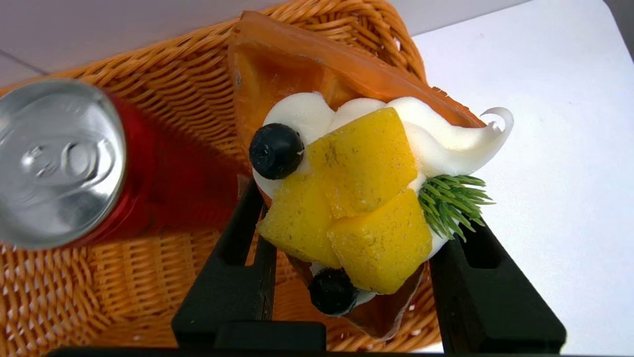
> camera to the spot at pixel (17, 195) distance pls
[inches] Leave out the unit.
4.0
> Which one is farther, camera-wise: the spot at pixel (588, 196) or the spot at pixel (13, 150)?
spot at pixel (588, 196)
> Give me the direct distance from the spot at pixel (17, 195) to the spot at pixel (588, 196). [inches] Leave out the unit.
13.3
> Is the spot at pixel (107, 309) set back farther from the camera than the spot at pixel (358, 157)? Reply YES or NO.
YES
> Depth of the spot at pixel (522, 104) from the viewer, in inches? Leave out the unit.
10.2
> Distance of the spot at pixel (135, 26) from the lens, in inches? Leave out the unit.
6.8
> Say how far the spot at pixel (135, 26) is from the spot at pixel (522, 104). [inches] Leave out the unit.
11.0
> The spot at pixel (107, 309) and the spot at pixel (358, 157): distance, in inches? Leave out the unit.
10.3
